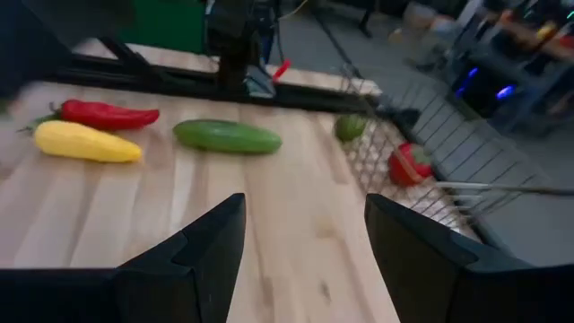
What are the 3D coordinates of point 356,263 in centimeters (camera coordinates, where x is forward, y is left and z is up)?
(36.4, -8.8, -13.0)

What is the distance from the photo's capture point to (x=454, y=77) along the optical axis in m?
3.518

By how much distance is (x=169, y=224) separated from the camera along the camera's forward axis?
33.9 cm

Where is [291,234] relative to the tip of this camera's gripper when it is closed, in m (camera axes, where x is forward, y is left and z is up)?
(0.263, 0.003, -0.077)

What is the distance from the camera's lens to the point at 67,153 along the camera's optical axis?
0.358 m

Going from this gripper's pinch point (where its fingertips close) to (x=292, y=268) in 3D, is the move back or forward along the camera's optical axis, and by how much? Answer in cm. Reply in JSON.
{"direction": "forward", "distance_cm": 22.8}

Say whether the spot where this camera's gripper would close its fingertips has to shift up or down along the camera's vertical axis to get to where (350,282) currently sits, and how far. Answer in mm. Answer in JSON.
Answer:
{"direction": "down", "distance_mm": 127}

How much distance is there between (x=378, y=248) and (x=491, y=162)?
2838 millimetres

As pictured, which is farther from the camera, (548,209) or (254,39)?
(548,209)

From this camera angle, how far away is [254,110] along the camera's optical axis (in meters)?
0.559

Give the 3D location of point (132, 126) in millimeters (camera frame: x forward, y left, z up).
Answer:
(426, 225, 48)

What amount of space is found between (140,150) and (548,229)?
8.293ft

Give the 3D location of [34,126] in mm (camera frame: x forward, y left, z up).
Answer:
(394, 343, 44)

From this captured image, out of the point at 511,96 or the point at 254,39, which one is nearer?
the point at 254,39

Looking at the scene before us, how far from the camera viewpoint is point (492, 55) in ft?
9.814

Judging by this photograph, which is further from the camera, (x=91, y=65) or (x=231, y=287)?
(x=91, y=65)

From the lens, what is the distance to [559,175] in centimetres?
250.0

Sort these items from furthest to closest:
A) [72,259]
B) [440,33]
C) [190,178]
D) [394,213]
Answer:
[440,33] > [190,178] > [72,259] > [394,213]

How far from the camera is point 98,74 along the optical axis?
490 millimetres

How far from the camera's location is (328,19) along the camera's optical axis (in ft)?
14.039

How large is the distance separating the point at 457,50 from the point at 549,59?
93.0 cm

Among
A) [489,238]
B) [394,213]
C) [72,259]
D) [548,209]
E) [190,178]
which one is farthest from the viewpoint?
[548,209]

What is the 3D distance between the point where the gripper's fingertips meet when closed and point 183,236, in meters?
0.052

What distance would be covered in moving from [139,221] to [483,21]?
158.26 inches

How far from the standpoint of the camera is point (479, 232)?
0.449m

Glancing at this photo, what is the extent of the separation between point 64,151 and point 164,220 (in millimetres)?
154

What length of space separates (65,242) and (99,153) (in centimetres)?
12.0
